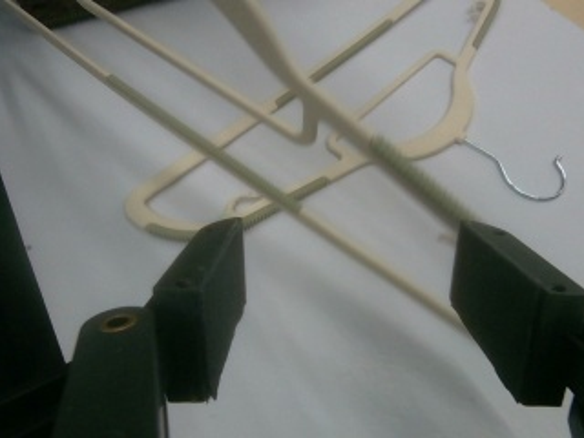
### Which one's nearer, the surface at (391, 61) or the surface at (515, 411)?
the surface at (515, 411)

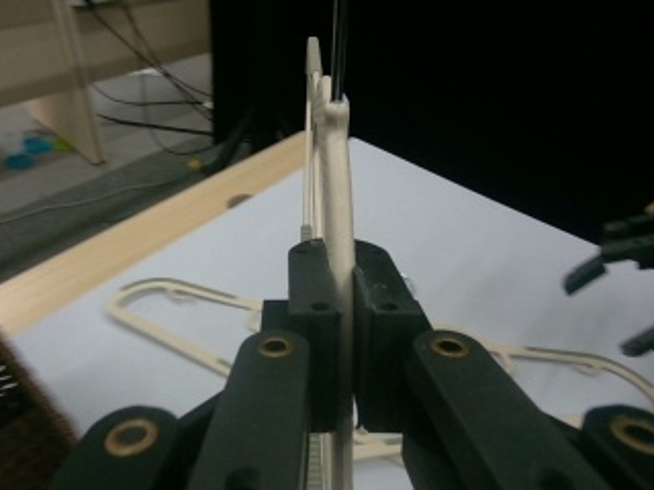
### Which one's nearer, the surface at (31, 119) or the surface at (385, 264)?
the surface at (385, 264)

